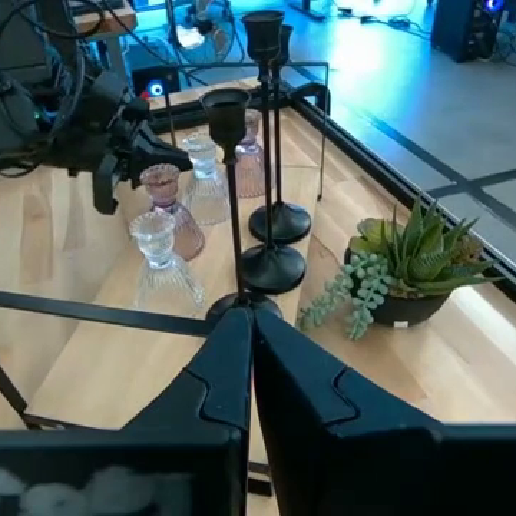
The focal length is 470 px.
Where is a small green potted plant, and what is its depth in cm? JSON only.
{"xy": [412, 260], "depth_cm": 39.2}
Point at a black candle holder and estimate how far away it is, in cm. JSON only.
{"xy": [224, 102], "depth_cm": 35.6}
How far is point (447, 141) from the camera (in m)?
2.400
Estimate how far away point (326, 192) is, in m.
0.647
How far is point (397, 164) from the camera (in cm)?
228.2
